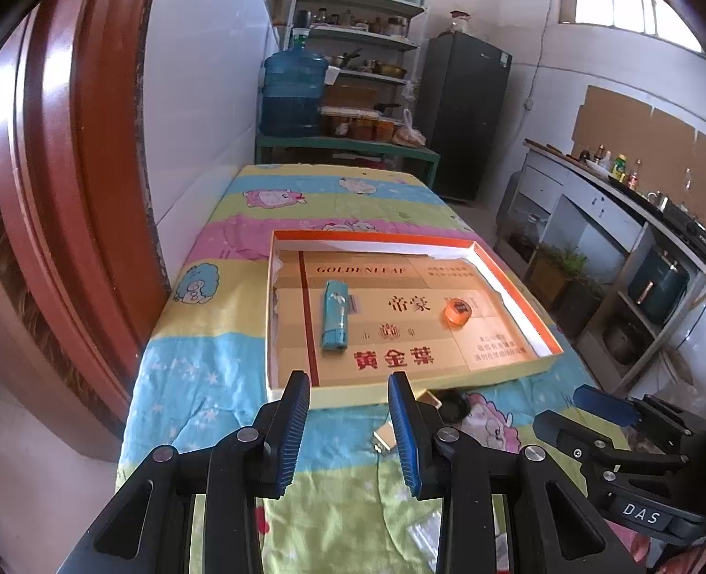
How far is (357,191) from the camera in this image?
0.602 m

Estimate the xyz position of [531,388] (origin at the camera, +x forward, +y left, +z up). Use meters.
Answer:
(0.246, -0.186, -0.102)

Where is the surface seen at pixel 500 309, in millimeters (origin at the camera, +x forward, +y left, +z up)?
(339, -190, -27)

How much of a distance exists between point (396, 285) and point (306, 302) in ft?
0.363

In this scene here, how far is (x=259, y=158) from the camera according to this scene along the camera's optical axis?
1063mm

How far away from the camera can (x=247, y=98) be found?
2.293 feet

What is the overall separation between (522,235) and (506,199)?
37.3 centimetres

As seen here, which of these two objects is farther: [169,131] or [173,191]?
[173,191]

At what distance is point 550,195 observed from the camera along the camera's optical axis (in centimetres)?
119.6

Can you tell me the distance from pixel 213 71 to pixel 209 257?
0.324 metres

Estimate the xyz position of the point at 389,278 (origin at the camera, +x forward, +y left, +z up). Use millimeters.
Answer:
(350, -44, 10)

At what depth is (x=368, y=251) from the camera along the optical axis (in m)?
0.394

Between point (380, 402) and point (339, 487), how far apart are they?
0.076 meters

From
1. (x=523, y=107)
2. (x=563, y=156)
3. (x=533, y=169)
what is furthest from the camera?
(x=523, y=107)

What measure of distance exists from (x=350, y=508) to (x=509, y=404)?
0.172m

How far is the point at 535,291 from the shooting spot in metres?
1.326

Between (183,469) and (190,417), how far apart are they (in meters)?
0.148

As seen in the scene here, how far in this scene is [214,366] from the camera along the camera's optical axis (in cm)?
21.9

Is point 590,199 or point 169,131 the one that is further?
point 590,199

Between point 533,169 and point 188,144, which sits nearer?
point 188,144

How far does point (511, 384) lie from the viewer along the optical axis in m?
0.246

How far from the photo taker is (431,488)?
0.062 m

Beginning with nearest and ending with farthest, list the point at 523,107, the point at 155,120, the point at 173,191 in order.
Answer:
the point at 155,120 → the point at 173,191 → the point at 523,107
